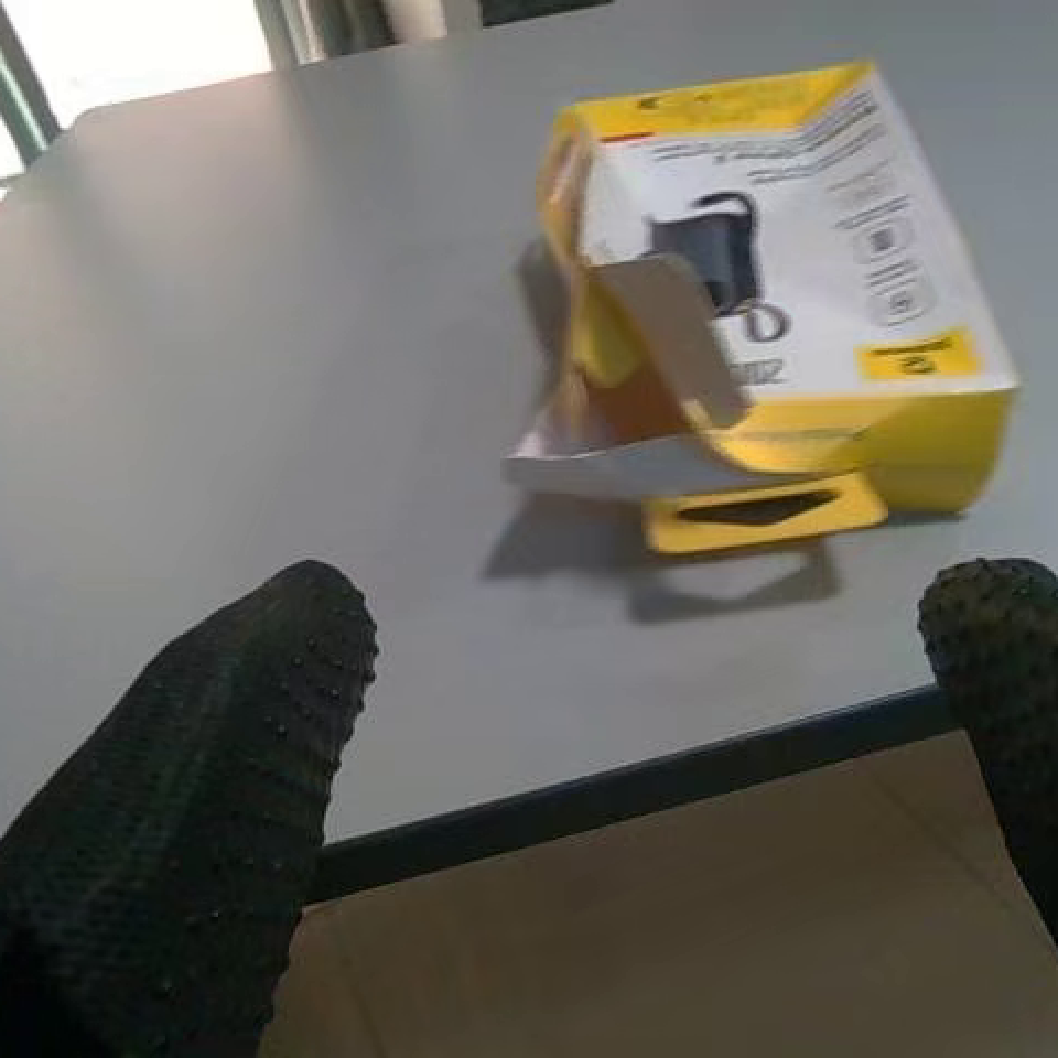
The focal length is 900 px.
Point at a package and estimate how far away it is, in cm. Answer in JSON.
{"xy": [772, 289], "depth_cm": 23.6}
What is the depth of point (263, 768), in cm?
7.2
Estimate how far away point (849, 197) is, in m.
0.252
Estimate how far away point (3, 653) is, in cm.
22.0
